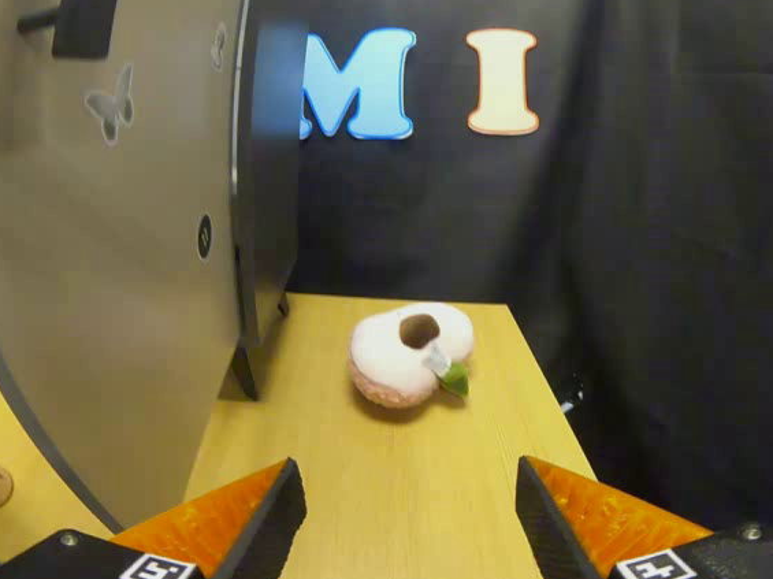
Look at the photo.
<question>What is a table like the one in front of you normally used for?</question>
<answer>Putting things on</answer>
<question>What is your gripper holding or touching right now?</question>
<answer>My gripper is open and isn't holding anything.</answer>
<question>Planning a pinch grasp on the plush toy seen at (412, 357): how wide is it (millimeters)?</question>
<answer>About 162mm, judging by the image.</answer>
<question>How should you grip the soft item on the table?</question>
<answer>Gently, around its sides</answer>
